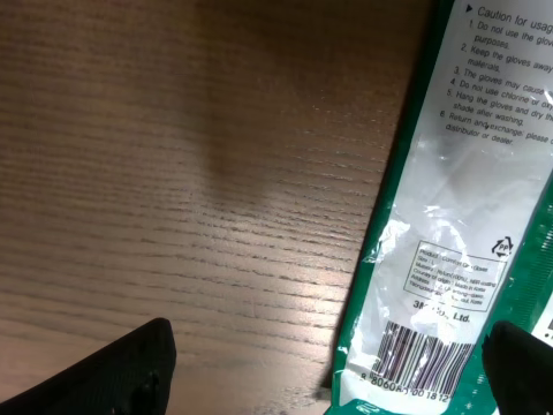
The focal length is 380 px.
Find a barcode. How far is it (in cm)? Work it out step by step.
Position in the image: (421, 363)
Edge pixels: (379, 350), (459, 372)
Size in pixels = √((459 − 379)² + (372 − 350)²) = 83 px
True size ≈ 3.4 cm
Distance = focal length × true size ÷ size in pixels = 380 × 3.4 ÷ 83 = 15.6 cm
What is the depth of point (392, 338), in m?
0.150
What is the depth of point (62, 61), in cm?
12.2
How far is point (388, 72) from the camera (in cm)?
12.4
